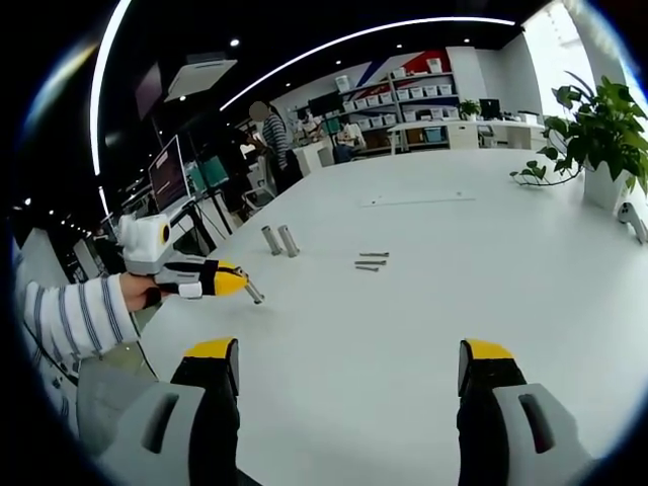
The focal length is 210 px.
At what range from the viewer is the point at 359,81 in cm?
422.2

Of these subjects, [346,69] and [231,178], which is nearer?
[231,178]

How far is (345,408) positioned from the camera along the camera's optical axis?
0.547ft

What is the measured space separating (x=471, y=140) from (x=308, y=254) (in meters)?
2.777

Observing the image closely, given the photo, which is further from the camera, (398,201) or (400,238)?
(398,201)

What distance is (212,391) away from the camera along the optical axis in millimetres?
78

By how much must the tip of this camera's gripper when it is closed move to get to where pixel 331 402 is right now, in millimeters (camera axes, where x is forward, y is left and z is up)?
(50, 10, -94)

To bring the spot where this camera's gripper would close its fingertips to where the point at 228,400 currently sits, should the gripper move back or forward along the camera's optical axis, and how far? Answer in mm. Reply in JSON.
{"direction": "back", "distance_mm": 42}

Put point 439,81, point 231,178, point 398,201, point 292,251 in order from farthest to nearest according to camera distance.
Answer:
point 439,81 > point 231,178 > point 398,201 > point 292,251

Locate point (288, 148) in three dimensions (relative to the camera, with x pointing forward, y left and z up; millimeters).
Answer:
(1934, 496, 993)

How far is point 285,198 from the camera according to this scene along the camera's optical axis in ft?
2.747

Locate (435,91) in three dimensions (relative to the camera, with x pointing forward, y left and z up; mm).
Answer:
(3496, -2202, 3518)

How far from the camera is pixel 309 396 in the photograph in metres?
0.187

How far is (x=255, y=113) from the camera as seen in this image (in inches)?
65.35

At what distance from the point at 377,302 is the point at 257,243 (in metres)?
0.395

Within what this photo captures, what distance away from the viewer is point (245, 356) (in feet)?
0.820

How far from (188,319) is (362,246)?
1.284 ft

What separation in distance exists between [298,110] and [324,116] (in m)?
2.245

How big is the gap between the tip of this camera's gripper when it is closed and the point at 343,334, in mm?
129

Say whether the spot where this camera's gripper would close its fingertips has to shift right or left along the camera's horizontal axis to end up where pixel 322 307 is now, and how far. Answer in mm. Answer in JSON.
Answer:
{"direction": "left", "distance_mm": 26}

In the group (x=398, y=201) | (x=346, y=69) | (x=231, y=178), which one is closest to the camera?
(x=398, y=201)

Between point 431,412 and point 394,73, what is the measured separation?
562.5cm

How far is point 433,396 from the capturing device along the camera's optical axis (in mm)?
150

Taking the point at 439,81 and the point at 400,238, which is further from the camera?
the point at 439,81

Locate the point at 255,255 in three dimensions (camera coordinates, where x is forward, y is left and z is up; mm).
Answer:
(494, 199, -19)

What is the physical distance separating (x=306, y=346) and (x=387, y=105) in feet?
17.955

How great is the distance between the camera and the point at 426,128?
398.3 centimetres
